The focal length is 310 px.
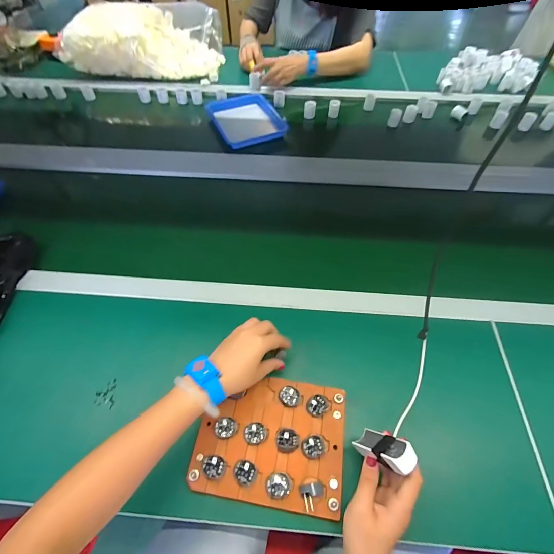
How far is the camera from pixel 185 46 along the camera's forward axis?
101.2cm

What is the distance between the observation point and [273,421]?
428 millimetres

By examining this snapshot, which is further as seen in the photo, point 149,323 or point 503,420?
point 149,323

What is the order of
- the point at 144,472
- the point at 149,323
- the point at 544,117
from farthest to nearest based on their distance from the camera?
the point at 544,117 → the point at 149,323 → the point at 144,472

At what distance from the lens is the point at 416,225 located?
0.766 metres

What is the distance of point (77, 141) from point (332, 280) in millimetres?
1124

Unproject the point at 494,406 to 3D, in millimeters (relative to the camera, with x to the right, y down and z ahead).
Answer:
(324, 193, 477)

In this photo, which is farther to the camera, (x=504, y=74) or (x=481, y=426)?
(x=504, y=74)

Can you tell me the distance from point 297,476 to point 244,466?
0.068 metres

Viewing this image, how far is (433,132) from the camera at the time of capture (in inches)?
35.62

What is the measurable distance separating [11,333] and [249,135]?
714 mm

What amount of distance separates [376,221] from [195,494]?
0.685 meters

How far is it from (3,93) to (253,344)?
1.120m

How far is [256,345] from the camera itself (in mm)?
397

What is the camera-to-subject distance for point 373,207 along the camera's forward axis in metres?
0.806

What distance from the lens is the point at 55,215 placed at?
0.631 metres

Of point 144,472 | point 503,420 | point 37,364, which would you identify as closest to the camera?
point 144,472

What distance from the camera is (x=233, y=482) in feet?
1.276

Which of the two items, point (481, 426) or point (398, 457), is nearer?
point (398, 457)

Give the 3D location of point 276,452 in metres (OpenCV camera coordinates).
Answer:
(-0.001, 0.226, 0.406)

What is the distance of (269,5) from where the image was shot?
1060 mm

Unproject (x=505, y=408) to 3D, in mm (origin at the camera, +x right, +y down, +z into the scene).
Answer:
(332, 191, 465)

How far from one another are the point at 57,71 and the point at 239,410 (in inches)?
51.23
